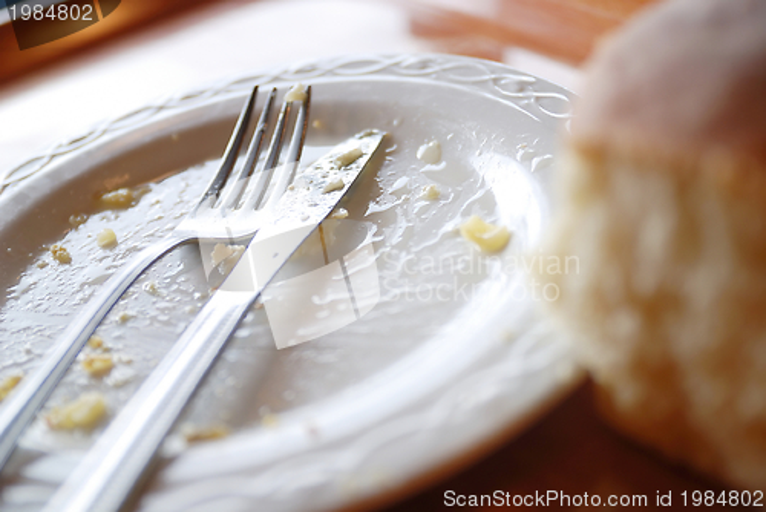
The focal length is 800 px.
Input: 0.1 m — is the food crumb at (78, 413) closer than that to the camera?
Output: no
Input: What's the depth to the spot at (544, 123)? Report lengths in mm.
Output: 213 mm
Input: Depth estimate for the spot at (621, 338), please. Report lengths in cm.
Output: 14.6 cm
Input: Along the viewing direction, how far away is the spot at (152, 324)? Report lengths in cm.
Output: 19.8 cm
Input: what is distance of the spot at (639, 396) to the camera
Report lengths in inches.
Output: 5.8 in
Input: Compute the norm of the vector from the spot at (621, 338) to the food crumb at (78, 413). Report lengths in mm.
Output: 114 mm
